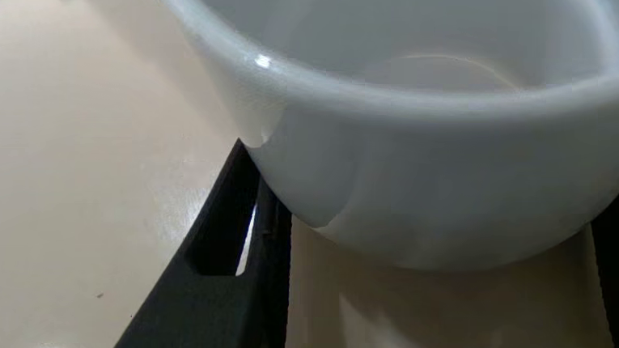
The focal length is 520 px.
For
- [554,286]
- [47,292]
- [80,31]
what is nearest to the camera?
[554,286]

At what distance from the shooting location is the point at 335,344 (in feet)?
0.366

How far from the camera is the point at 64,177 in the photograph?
0.469 ft

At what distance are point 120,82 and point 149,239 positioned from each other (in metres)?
0.049

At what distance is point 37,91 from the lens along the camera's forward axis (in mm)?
159

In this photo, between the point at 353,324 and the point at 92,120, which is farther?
the point at 92,120

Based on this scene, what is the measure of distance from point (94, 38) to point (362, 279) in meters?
0.108

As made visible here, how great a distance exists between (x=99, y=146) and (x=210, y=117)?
0.030 metres

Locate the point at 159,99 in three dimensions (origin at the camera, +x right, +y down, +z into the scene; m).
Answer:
(-0.039, -0.020, 0.146)

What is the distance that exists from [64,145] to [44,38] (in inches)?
1.64

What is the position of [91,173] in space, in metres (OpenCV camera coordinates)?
(-0.054, 0.000, 0.141)

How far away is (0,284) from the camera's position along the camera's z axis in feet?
0.440

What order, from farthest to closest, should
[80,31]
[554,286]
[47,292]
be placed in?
1. [80,31]
2. [47,292]
3. [554,286]

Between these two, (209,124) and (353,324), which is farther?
(209,124)

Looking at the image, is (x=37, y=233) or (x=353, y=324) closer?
(x=353, y=324)

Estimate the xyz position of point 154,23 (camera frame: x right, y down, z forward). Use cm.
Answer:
(-4.4, -4.4, 16.0)

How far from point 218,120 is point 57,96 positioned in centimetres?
5.0

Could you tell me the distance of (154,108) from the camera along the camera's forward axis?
0.477 ft

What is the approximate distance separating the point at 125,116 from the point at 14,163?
0.030m

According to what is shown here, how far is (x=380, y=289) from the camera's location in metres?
0.112

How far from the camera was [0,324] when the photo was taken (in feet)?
0.425

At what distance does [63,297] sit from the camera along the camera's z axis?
0.128m

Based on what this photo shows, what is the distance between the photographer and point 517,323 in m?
0.100
